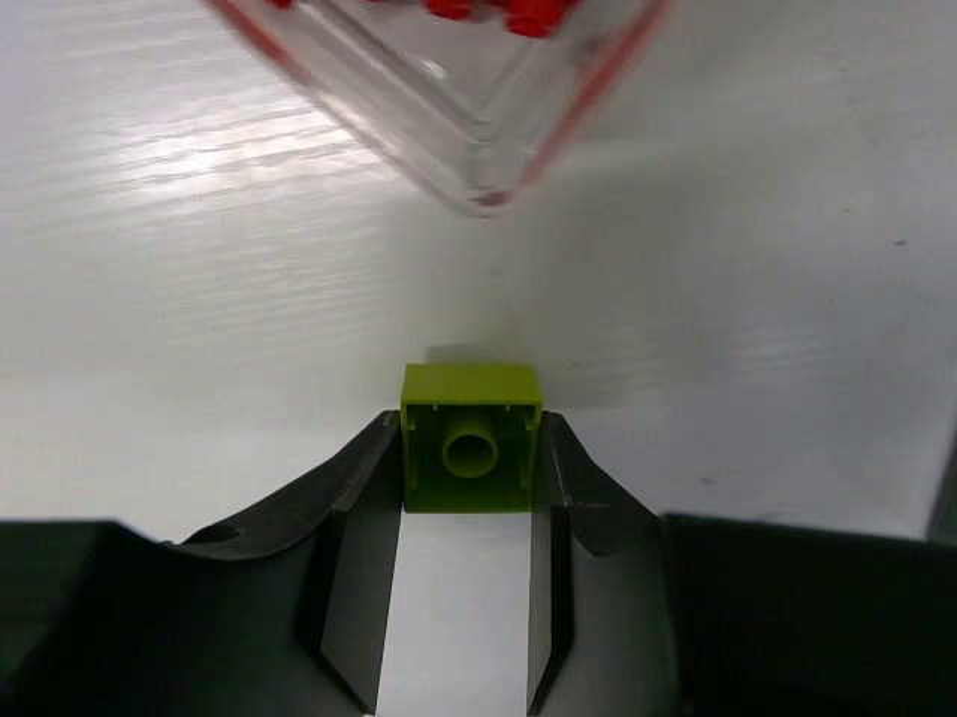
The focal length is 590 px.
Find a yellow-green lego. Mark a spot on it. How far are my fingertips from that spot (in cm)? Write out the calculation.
Where the fingertips would meet: pixel (454, 429), depth ≈ 14.9 cm
Yellow-green lego: pixel (470, 435), depth ≈ 14.6 cm
Forward = object depth − fingertip depth = 14.6 − 14.9 = -0.3 cm
Right of the fingertips ≈ 0.4 cm
Down from the fingertips ≈ 0.1 cm
Total distance = √(forward² + right² + down²) = √((-0.3)² + 0.4² + 0.1²) = 0.5 cm
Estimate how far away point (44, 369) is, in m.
0.16
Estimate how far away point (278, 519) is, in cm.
8.1
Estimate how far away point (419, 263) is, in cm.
14.4
